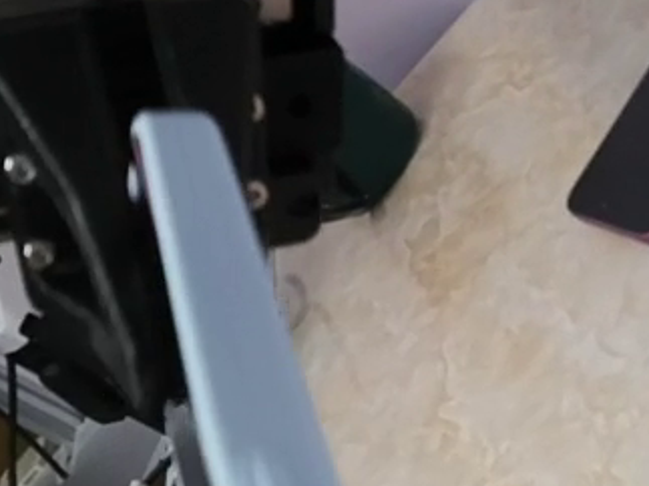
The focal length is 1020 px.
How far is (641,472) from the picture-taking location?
344 millimetres

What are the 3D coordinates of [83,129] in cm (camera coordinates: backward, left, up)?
(-17.8, 4.3, 2.0)

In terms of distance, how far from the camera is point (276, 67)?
0.225m

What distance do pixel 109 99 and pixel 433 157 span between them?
17.34 inches

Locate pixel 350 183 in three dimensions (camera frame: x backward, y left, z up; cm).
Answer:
(-62.5, -1.6, 3.6)

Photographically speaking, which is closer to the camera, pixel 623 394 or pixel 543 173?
pixel 623 394

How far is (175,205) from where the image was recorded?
4.99 inches

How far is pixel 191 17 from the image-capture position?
0.196m

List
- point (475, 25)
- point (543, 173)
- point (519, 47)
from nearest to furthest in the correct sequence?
point (543, 173)
point (519, 47)
point (475, 25)

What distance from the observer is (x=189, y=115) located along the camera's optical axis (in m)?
0.150

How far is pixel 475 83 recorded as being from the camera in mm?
615

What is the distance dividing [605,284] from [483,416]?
0.255 feet

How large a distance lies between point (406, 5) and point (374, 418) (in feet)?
1.116

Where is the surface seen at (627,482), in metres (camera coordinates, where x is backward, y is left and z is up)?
(-0.346, -0.106, -0.083)

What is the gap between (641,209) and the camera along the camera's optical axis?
15.91 inches

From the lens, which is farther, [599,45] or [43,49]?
[599,45]

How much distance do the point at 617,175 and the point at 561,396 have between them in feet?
0.322

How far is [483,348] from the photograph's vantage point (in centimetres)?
46.3

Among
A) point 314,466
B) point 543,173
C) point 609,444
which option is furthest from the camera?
point 543,173

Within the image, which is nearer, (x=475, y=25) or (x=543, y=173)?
(x=543, y=173)

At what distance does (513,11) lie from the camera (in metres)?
0.625

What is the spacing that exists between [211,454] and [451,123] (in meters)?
0.537

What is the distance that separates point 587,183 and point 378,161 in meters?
0.201
